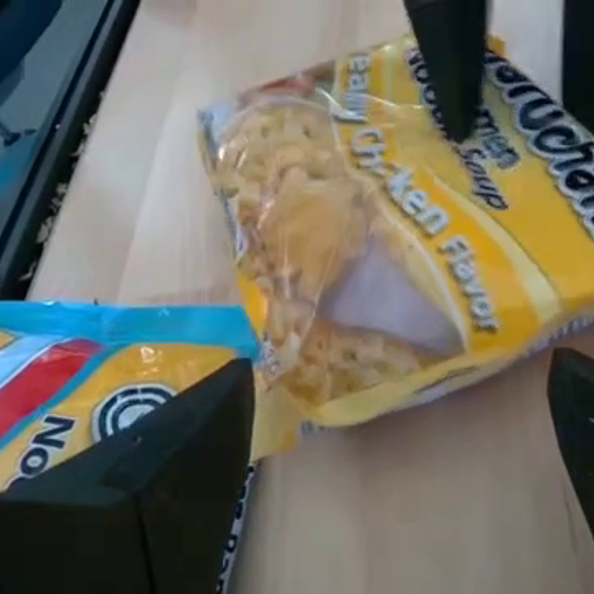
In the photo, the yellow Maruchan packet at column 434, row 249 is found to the right of the gripper.
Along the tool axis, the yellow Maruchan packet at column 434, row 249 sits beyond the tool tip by 0.018 m.
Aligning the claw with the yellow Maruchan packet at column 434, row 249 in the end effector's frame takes 0.010 m to the right and 0.024 m up.
